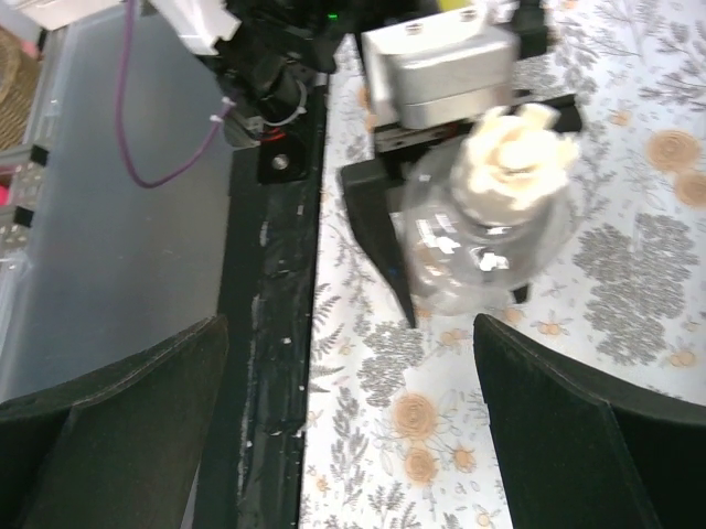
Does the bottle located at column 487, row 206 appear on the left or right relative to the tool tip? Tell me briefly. Should be right.
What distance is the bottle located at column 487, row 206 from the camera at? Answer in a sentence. It's roughly 13.6 centimetres from the lens.
